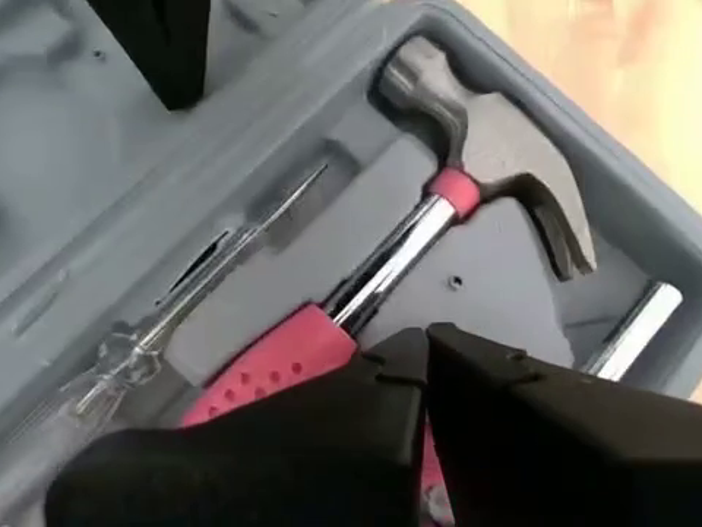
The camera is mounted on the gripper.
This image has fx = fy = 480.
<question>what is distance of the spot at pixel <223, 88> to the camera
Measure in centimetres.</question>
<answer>Roughly 13.5 centimetres</answer>
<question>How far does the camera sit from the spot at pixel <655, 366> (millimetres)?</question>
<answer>Roughly 126 millimetres</answer>
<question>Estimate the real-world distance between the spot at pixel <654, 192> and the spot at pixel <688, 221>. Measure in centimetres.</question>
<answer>Roughly 1.2 centimetres</answer>
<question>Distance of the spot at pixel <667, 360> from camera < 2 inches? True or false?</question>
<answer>False</answer>
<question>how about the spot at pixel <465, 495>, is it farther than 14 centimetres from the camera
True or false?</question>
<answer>False</answer>
